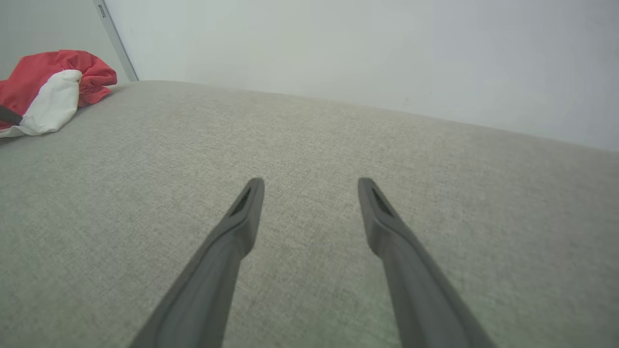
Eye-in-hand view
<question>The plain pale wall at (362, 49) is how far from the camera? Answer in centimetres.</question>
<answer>Around 45 centimetres</answer>
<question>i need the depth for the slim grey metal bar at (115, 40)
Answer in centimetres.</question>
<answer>Around 80 centimetres</answer>
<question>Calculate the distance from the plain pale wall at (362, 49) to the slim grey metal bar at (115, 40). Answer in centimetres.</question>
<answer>Around 89 centimetres</answer>
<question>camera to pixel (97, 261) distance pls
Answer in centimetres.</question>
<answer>Around 13 centimetres</answer>
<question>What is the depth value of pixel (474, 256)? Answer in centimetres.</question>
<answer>Around 12 centimetres</answer>
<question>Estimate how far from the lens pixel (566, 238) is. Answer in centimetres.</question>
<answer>Around 12 centimetres</answer>
